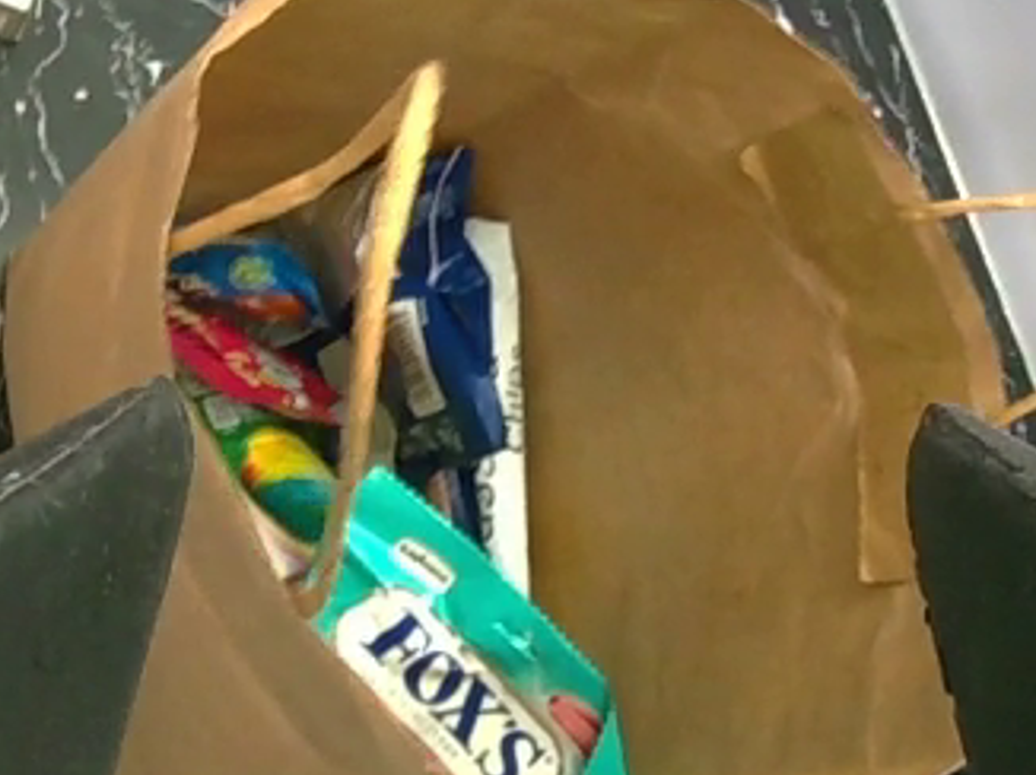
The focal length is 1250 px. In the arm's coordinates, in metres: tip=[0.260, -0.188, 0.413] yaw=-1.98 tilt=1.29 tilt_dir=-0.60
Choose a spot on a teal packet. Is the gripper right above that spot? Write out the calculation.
Teal packet: at (433, 630)
Where the gripper would land: (216, 535)
Error right in the picture ≈ 0.116 m
Error up in the picture ≈ -0.004 m
Picture right, in the arm's axes = (cos(yaw), sin(yaw)) = (cos(-1.98), sin(-1.98)) = (-0.398, -0.917)
Picture up, in the arm's axes = (-sin(yaw), cos(yaw)) = (0.917, -0.398)
Move = error right × picture right + error up × picture up = 0.116 × (-0.398, -0.917) + (-0.004) × (0.917, -0.398) = (-0.050, -0.105) m
Goal = tip + move = (0.260, -0.188) + (-0.050, -0.105) = (0.210, -0.293) m
Distance to move = √((-0.050)² + (-0.105)²) = 0.116 m
Lined up (within 0.02 m)? 0.116 ≥ 0.02, so no
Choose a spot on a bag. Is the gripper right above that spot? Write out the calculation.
Bag: at (745, 312)
Where the gripper would land: (216, 535)
Error right in the picture ≈ 0.193 m
Error up in the picture ≈ 0.099 m
Picture right, in the arm's axes = (cos(yaw), sin(yaw)) = (cos(-1.98), sin(-1.98)) = (-0.398, -0.917)
Picture up, in the arm's axes = (-sin(yaw), cos(yaw)) = (0.917, -0.398)
Move = error right × picture right + error up × picture up = 0.193 × (-0.398, -0.917) + 0.099 × (0.917, -0.398) = (0.014, -0.216) m
Goal = tip + move = (0.260, -0.188) + (0.014, -0.216) = (0.274, -0.404) m
Distance to move = √(0.014² + (-0.216)²) = 0.216 m
Lined up (within 0.02 m)? 0.216 ≥ 0.02, so no
